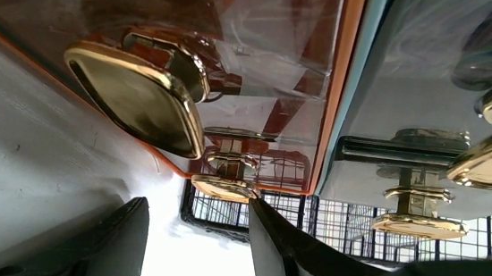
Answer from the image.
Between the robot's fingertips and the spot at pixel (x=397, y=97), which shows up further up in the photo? the spot at pixel (x=397, y=97)
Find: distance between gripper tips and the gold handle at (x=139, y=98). 8.6cm
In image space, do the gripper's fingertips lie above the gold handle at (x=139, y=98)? no
